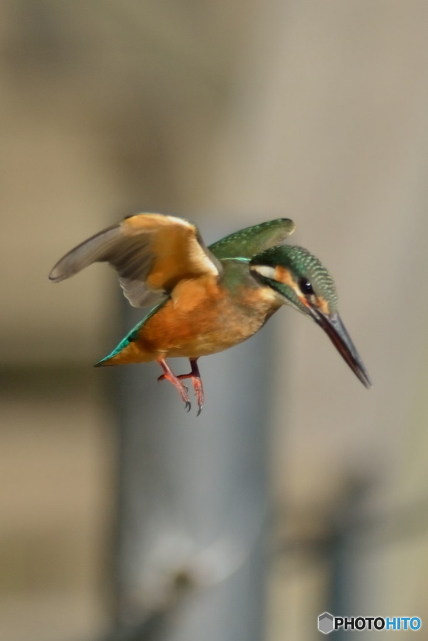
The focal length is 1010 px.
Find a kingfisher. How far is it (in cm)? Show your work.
Pixel: (208, 290)
Opposite edges: (52, 270), (337, 305)
Span in pixels = √((337 - 52)² + (305 - 270)²) = 287 px
Physical span ≈ 11.5 cm
Distance from the camera = focal length · physical span / span in pixels = 1010 · 11.5 / 287 = 40.5 cm
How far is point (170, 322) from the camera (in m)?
0.410
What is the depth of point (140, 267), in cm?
40.1
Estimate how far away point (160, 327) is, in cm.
41.2
